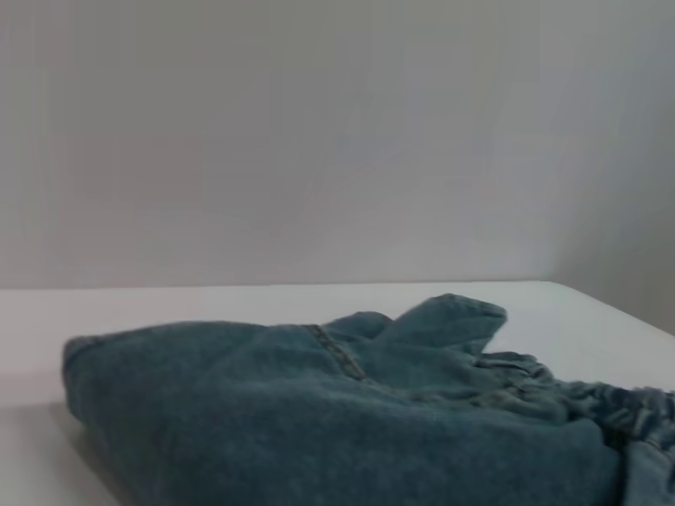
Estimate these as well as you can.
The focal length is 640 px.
The spot at column 230, row 185 sits 41.0 cm from the camera.
The distance from the camera to the spot at column 580, row 188 is 64.3 cm.
The distance between the lens and the spot at column 639, row 336 is 55.5 cm.
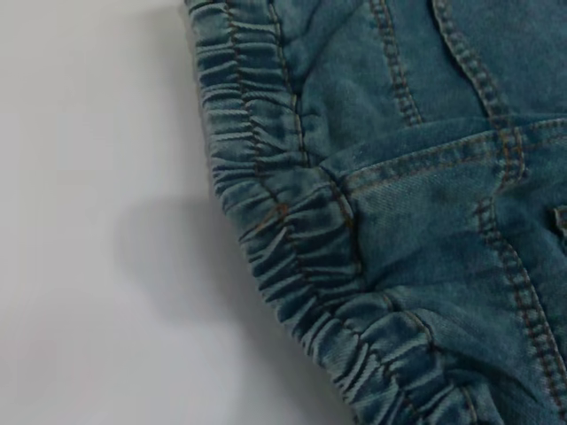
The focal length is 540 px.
The spot at column 377, row 205 sits 22.5 cm from the camera.
The distance from the camera to the spot at column 498, row 313 is 22.2 cm.
The distance between the lens and the gathered waist seen at column 293, row 239 is 21.9 cm.
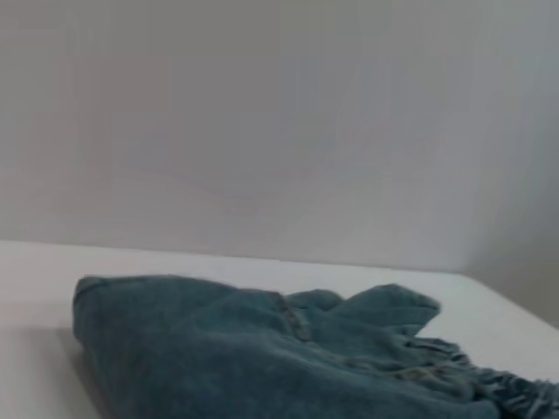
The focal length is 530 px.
The spot at column 300, row 68 sits 36.8 cm from the camera.
The distance from the camera to the spot at column 348, row 127 is 40.7 cm.
The distance between the lens and the spot at column 113, row 41 is 31.4 cm.
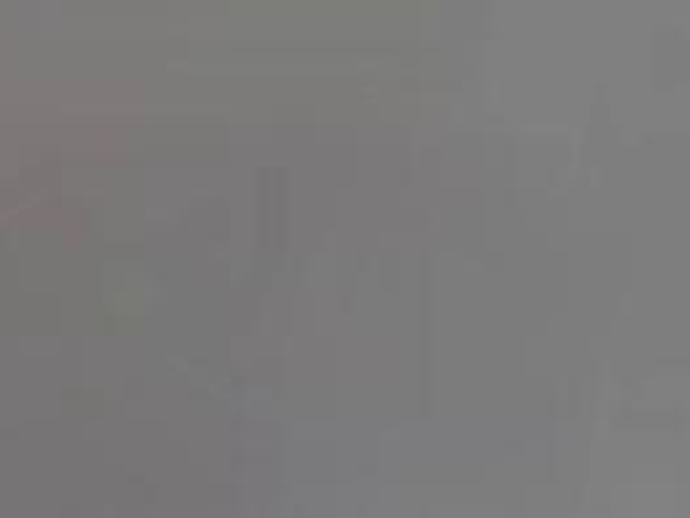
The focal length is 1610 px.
The blank pale wall seen at column 347, row 188 sits 47.4 cm from the camera.
The distance from the camera to the spot at column 593, row 146 is 52.7 cm.
The distance between the lens and the spot at column 14, row 387 is 42.9 cm.
